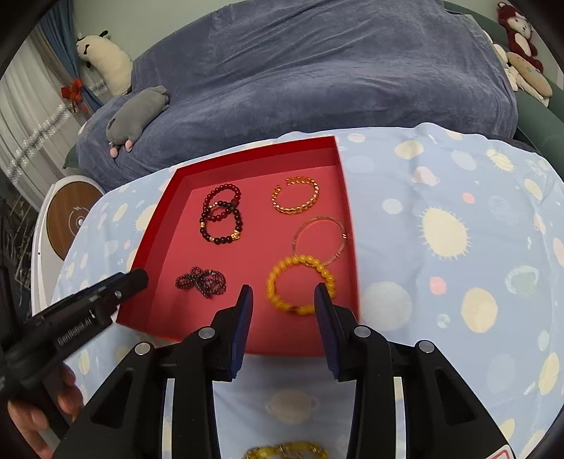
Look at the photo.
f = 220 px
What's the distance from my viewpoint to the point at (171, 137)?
76.5 centimetres
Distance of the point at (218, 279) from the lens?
22.9 centimetres
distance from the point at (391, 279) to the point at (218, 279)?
17.8 centimetres
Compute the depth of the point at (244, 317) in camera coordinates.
9.7 centimetres
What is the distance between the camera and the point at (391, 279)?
18.3 centimetres
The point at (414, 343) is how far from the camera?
14.5 centimetres
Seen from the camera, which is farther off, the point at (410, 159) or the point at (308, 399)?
The point at (410, 159)
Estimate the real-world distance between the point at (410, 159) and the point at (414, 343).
23.7 centimetres
